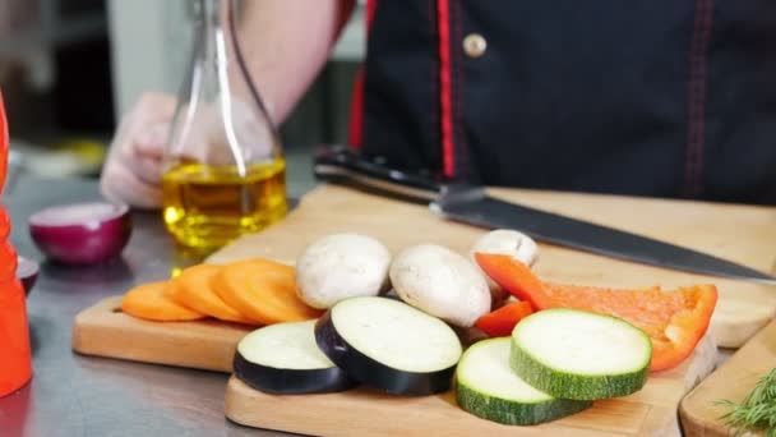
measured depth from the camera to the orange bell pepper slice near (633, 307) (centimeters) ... 108
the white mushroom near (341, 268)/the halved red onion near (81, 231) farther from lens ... halved red onion
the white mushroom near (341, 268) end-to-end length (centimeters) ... 5
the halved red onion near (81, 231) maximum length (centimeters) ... 6
